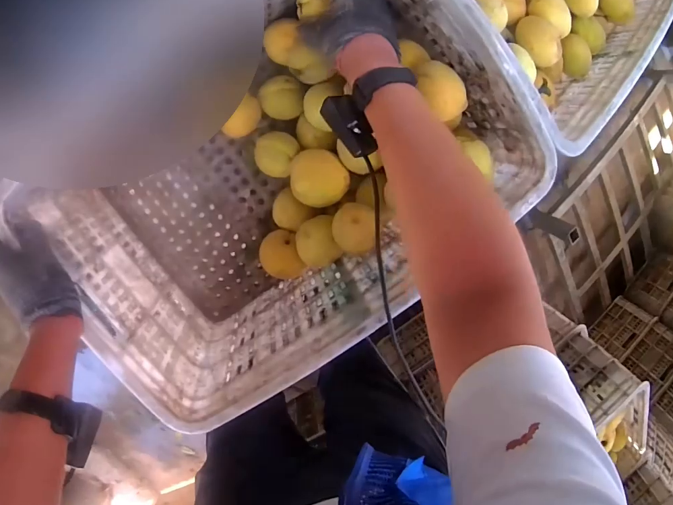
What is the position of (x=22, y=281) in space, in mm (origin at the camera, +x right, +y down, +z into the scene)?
(-301, 29, 316)

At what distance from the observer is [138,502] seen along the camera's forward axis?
5.118ft

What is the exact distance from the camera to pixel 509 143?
46.7 cm

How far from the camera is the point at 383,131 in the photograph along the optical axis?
38.8 cm

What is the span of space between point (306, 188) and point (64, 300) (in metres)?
0.350

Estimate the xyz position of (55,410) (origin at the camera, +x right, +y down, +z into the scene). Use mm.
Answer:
(-230, 141, 275)

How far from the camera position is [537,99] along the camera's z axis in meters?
0.405

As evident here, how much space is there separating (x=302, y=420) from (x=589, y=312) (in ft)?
4.976

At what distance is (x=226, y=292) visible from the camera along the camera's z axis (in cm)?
67.5

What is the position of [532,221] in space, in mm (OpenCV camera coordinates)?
(818, -121, 1553)

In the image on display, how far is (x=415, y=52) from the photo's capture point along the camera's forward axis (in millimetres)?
454

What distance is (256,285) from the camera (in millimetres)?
677

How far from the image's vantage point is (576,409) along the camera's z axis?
8.14 inches

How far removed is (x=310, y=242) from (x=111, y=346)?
292mm

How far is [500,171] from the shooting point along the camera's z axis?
49.9 cm

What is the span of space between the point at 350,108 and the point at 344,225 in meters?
0.160

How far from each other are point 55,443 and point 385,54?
495 mm
